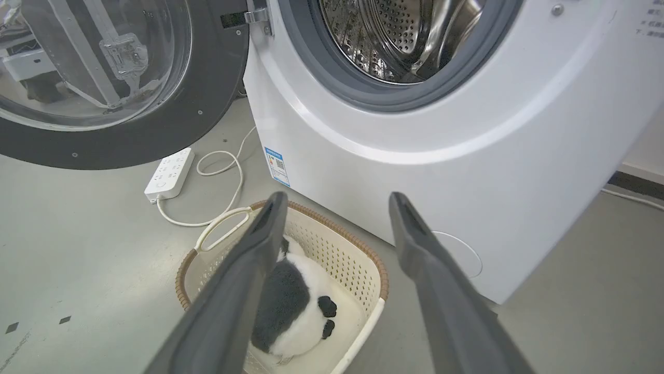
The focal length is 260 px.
1. Give the pixel coordinates of a power strip.
(169, 174)
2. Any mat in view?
no
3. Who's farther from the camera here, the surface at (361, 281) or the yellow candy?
not found
4. Give a pixel on the washing machine door, and its distance along the optical axis in cm.
(156, 130), 43.6 centimetres
